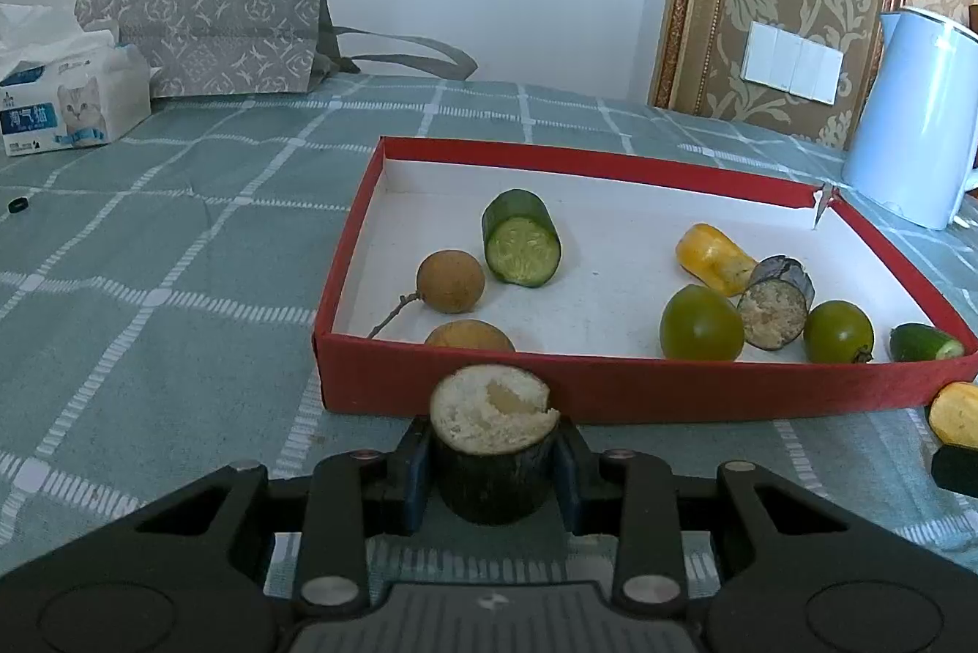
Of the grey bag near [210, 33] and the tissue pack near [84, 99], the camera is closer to the tissue pack.
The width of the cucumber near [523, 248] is 3.2cm.
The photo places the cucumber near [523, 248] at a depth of 23.5cm.
